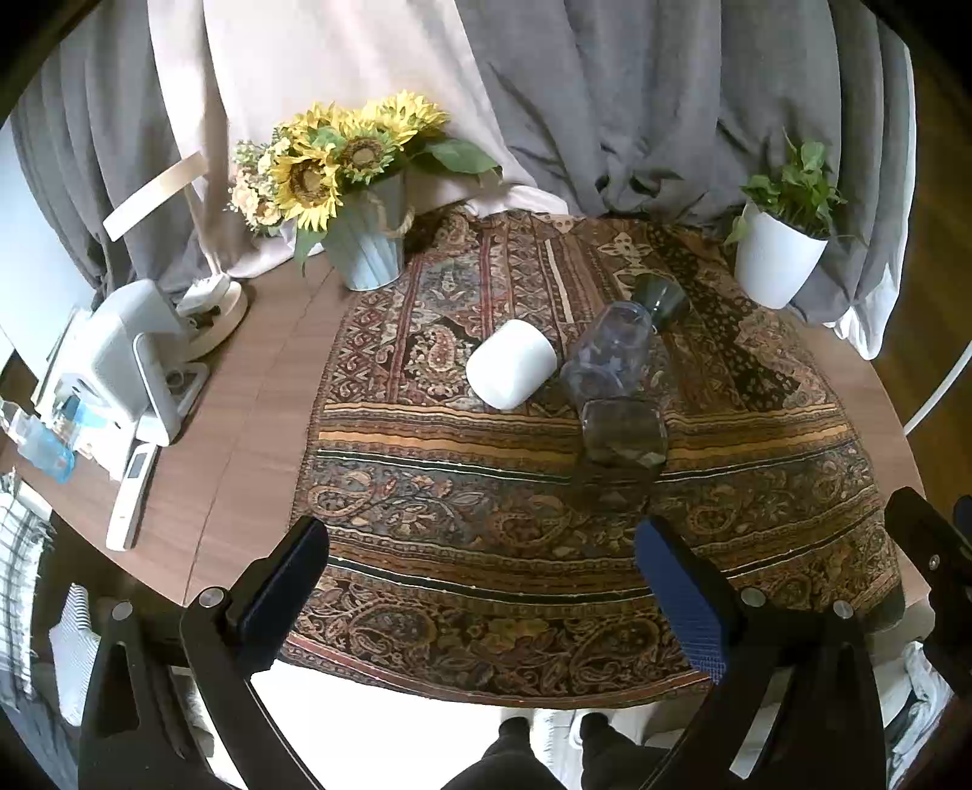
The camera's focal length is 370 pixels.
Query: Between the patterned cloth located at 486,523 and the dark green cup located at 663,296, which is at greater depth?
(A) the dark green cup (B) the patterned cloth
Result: A
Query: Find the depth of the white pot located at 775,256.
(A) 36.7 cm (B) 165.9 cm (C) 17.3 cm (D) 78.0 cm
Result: A
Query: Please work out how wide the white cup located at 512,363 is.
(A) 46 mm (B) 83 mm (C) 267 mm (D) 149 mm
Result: B
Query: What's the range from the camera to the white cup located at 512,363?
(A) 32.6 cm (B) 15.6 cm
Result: A
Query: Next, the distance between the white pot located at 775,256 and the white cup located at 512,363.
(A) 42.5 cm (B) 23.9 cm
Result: A
